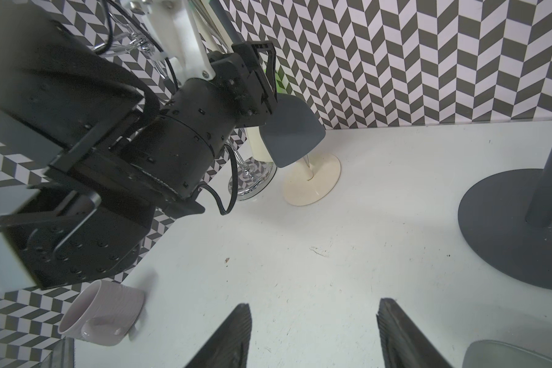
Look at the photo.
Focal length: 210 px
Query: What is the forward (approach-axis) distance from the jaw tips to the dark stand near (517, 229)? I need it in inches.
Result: Close to 4.9 inches.
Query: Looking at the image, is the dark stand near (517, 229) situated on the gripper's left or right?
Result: Right, no doubt.
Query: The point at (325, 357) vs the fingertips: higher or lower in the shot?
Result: The point at (325, 357) is lower in the shot.
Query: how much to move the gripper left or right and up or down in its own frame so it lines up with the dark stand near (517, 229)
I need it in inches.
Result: The gripper should go 9.4 inches to the right and 1.9 inches down.
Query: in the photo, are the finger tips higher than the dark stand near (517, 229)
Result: No.
